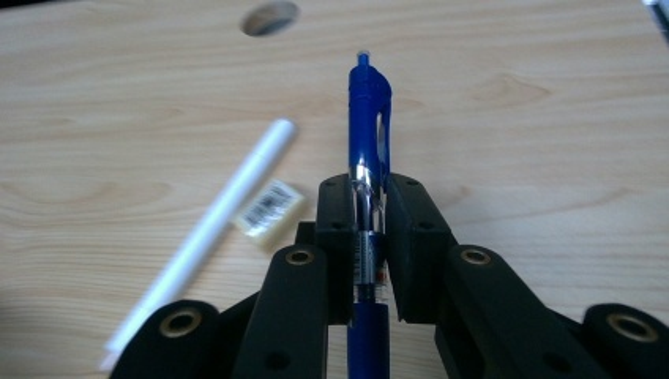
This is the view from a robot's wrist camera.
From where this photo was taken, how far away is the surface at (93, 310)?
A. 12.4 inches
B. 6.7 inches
B
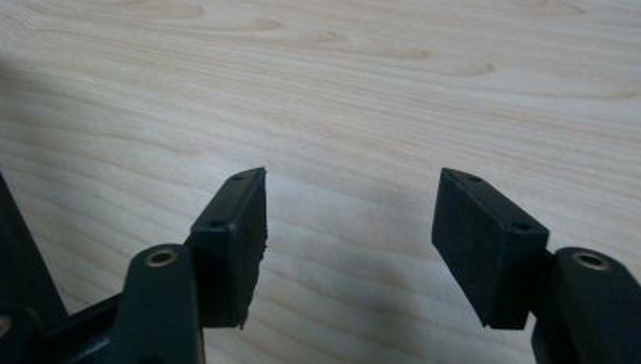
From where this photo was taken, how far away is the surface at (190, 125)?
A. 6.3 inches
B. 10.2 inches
A
